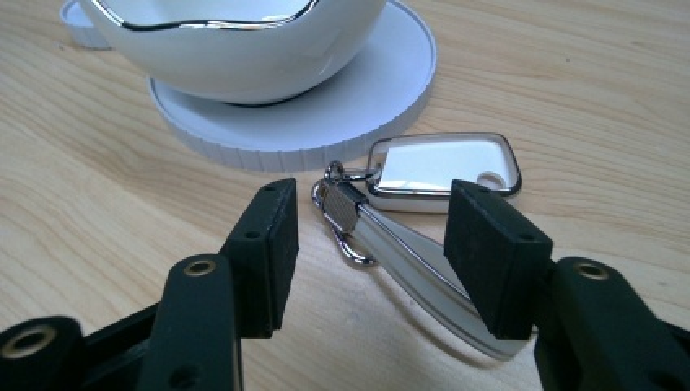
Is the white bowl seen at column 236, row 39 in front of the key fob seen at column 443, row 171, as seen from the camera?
yes
